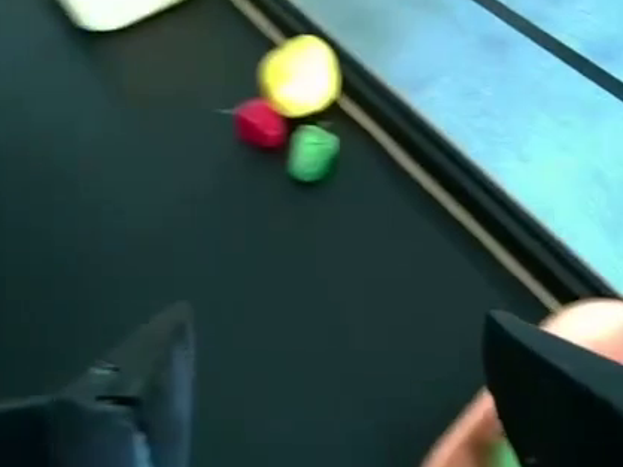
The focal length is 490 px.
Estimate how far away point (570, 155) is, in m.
1.335
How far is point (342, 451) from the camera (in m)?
0.256
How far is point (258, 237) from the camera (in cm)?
32.3
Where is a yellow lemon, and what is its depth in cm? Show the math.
Position in the image: (301, 76)
Edge pixels: (261, 86), (339, 66)
Apparent size = √((339 - 261)² + (86 - 66)²) = 81 px
Real size ≈ 6.0 cm
Depth = focal length × real size / apparent size = 490 × 6.0 / 81 = 36.3 cm
